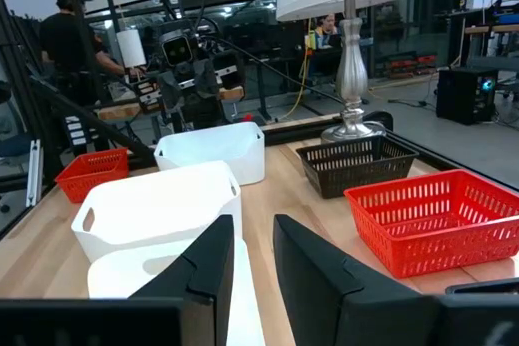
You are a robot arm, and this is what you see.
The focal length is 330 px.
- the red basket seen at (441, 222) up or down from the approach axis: Down
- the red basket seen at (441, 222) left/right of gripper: Right
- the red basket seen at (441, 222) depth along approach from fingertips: 10.2 in
